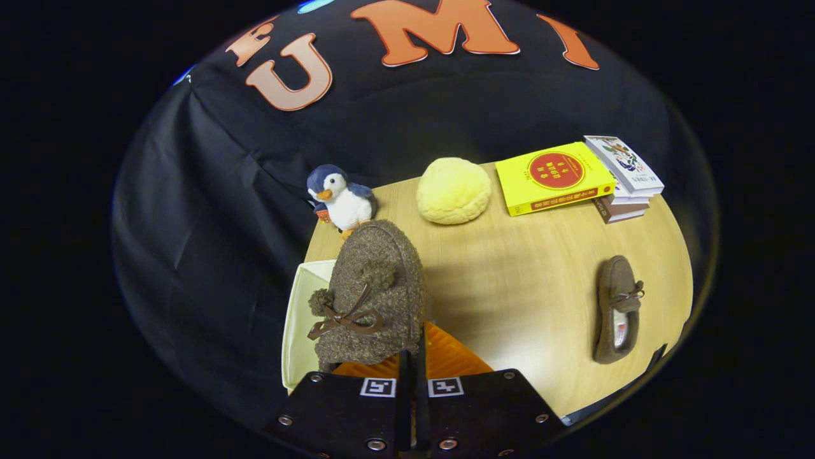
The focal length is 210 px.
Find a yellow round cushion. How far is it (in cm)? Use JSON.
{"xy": [454, 189], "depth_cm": 39.8}
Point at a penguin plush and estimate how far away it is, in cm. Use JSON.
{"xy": [337, 197], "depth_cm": 48.8}
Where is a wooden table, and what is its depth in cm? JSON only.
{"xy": [509, 287], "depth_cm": 36.0}
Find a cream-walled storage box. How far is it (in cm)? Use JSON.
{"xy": [300, 319], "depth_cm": 31.4}
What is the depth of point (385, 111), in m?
0.515
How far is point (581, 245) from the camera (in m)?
0.330
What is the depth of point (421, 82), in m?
0.412
